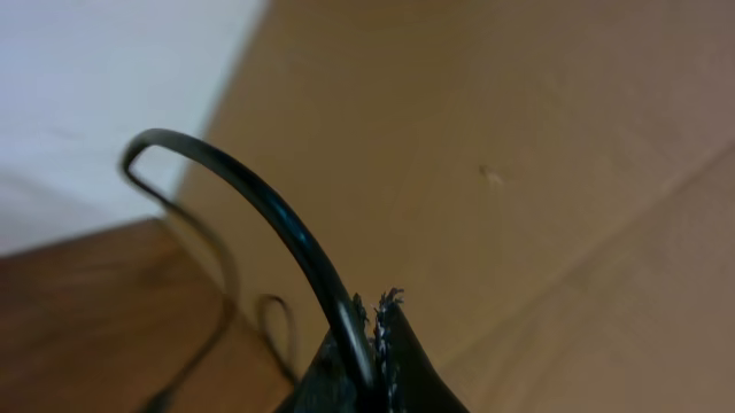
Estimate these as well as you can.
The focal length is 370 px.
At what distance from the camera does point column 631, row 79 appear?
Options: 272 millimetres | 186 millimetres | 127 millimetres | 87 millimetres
272 millimetres
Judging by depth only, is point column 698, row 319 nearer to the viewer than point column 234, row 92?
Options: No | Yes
Yes
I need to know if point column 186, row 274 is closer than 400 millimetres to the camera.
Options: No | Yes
No
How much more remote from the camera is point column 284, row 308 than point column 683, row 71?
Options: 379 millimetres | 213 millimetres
213 millimetres
